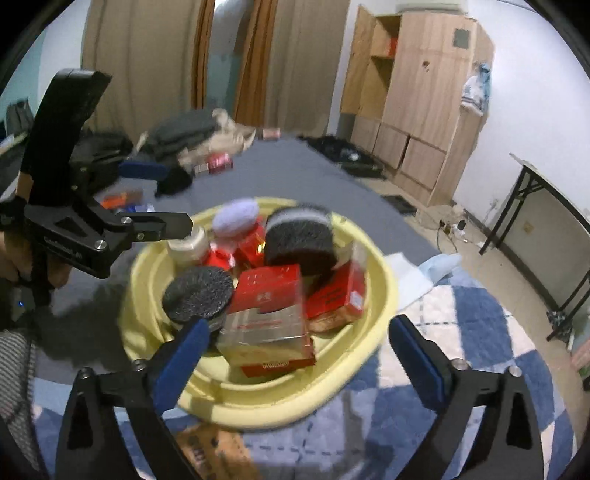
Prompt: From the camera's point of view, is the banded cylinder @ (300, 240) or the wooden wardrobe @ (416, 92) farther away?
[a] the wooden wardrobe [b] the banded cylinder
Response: [a] the wooden wardrobe

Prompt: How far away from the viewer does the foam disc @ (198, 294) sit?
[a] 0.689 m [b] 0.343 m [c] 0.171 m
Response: [c] 0.171 m

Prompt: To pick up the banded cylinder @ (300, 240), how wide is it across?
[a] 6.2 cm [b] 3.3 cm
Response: [a] 6.2 cm

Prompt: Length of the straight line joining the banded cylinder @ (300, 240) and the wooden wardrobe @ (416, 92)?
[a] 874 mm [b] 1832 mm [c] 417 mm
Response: [b] 1832 mm

